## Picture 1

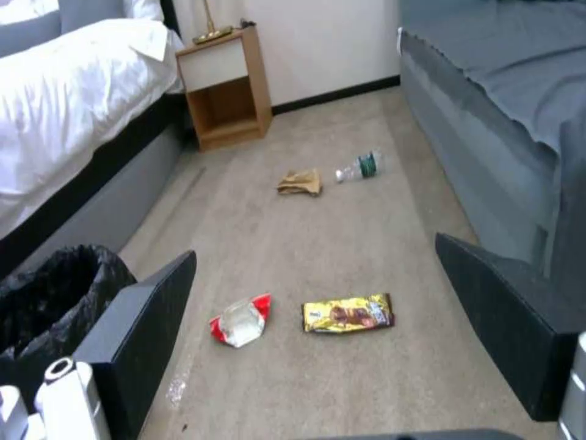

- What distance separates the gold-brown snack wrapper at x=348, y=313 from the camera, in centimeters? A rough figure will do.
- approximately 68 cm
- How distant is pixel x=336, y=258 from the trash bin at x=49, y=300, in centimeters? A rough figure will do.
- approximately 67 cm
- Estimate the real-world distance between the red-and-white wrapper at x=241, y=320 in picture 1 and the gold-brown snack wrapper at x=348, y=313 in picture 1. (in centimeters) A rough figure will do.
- approximately 25 cm
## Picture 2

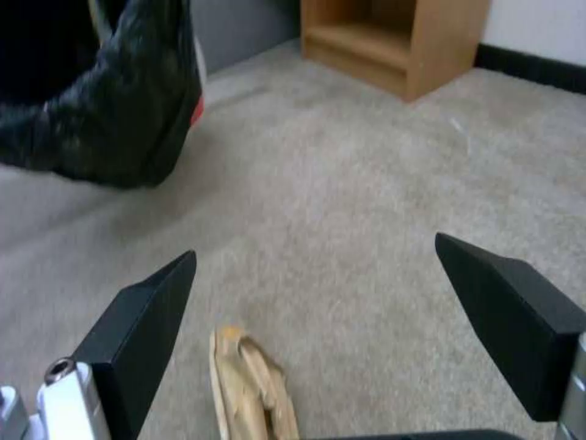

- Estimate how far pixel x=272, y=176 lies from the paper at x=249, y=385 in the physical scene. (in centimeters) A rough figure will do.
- approximately 32 cm
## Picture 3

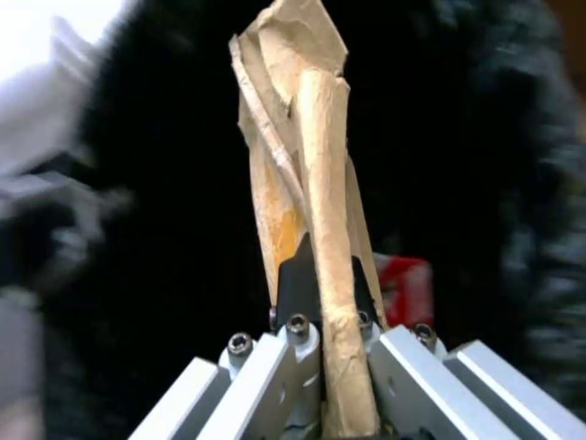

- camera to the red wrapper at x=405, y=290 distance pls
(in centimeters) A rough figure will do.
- approximately 27 cm
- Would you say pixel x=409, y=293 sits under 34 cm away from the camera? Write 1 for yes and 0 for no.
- 1
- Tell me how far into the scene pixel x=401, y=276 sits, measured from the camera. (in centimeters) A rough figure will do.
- approximately 26 cm
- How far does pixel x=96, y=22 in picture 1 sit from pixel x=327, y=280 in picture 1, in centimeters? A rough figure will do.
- approximately 141 cm
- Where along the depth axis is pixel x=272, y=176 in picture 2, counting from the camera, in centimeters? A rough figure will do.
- approximately 52 cm
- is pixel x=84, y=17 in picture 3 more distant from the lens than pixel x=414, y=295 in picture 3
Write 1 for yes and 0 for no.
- 1
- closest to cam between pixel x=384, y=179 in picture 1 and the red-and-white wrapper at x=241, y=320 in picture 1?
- the red-and-white wrapper at x=241, y=320 in picture 1
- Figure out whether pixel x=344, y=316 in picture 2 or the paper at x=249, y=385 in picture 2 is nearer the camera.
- the paper at x=249, y=385 in picture 2
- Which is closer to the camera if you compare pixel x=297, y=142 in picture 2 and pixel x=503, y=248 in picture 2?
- pixel x=503, y=248 in picture 2
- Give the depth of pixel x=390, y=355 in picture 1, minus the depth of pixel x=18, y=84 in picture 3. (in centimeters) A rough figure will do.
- 21 cm
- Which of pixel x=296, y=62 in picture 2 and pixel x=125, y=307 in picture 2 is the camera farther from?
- pixel x=296, y=62 in picture 2
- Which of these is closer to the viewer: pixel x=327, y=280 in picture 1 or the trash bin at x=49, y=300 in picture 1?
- the trash bin at x=49, y=300 in picture 1
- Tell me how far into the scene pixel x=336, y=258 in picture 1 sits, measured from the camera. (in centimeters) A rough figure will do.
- approximately 85 cm
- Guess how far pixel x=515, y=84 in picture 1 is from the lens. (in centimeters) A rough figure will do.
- approximately 57 cm
